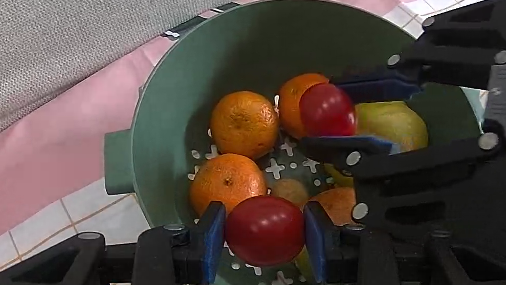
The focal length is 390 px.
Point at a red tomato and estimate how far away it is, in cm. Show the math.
Pixel: (265, 228)
Edge pixels: (261, 195), (267, 265)
Size in the image = √((267 - 261)² + (265 - 195)²) = 70 px
Physical size ≈ 2.7 cm
Distance from the camera = focal length × physical size / size in the image = 390 × 2.7 / 70 = 15.0 cm
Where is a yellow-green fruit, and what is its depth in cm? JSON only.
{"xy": [393, 121], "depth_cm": 22.8}
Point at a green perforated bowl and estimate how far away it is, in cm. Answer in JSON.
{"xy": [256, 45], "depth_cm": 26.5}
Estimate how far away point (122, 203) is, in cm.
25.2
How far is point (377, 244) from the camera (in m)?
0.094
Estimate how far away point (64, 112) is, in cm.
28.6
